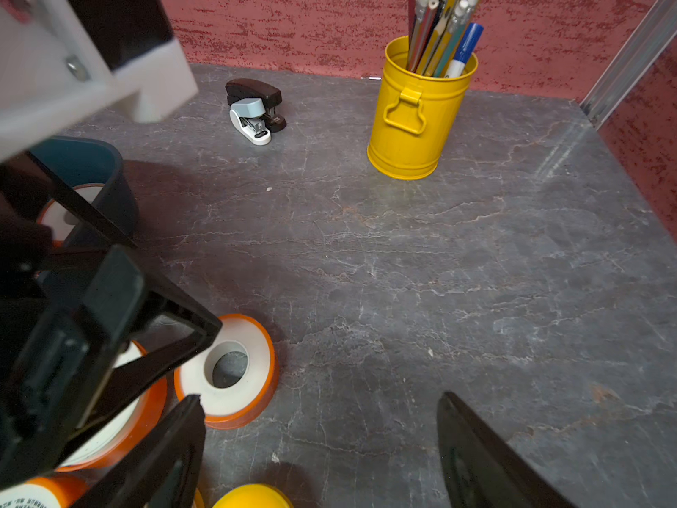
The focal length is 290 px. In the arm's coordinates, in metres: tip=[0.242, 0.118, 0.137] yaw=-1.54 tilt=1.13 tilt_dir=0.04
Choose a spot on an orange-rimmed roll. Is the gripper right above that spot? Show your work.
Orange-rimmed roll: pixel (235, 404)
Spot straight below the gripper: (319, 450)
Offset right in the image ≈ -0.056 m
Offset up in the image ≈ 0.022 m
Image right, in the arm's axes = (cos(yaw), sin(yaw)) = (cos(-1.54), sin(-1.54)) = (0.031, -1.000)
Image up, in the arm's axes = (-sin(yaw), cos(yaw)) = (1.000, 0.031)
Move = offset right × image right + offset up × image up = -0.056 × (0.031, -1.000) + 0.022 × (1.000, 0.031) = (0.020, 0.057) m
New position = tip + move = (0.242, 0.118) + (0.020, 0.057) = (0.262, 0.175) m
Length of the move = √(0.020² + 0.057²) = 0.060 m
Lined up (within 0.02 m)? 0.060 ≥ 0.02, so no
